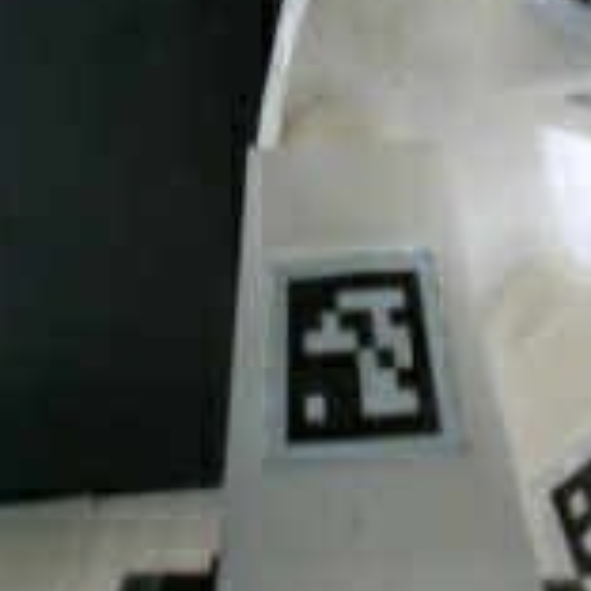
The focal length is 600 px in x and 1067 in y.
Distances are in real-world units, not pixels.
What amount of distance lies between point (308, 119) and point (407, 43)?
24mm

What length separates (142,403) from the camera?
16.3 cm

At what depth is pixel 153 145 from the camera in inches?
5.82

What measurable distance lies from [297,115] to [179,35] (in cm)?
3.0

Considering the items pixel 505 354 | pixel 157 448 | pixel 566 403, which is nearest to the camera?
pixel 566 403

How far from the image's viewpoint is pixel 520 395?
0.129 m

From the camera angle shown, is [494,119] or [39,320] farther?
[39,320]

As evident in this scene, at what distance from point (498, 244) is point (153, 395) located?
0.092 m

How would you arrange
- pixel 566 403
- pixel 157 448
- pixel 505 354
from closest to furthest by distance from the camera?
pixel 566 403, pixel 505 354, pixel 157 448

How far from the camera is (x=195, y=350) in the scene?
0.523ft

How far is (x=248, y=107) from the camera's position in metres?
0.146

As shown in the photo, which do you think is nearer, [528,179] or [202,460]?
[528,179]

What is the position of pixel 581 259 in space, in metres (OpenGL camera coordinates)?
(0.070, 0.005, -0.144)

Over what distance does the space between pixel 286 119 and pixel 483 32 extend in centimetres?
4.5

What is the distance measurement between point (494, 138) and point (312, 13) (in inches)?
1.79

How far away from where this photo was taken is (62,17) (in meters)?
0.142

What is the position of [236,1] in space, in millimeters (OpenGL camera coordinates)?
(-14, 38, -140)

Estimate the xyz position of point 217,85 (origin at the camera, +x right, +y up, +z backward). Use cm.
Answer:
(-1.8, 2.8, -14.4)

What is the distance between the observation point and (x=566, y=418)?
11.9cm

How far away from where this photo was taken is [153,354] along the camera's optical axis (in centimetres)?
16.0

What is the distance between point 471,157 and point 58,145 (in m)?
0.099

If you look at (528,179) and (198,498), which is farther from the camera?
(198,498)

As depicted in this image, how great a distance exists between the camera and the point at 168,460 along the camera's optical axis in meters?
0.166
